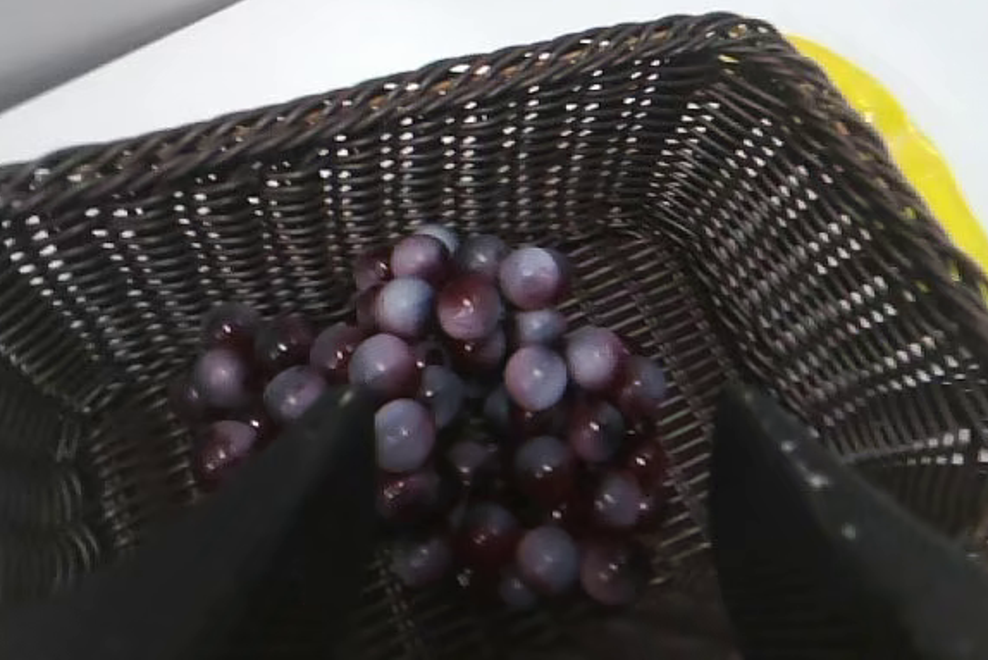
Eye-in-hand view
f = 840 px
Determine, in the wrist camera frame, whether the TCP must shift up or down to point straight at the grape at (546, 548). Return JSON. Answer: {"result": "down"}
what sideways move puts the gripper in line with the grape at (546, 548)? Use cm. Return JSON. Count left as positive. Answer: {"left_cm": -0.3}
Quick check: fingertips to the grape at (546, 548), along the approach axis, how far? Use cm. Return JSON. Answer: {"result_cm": 13.5}
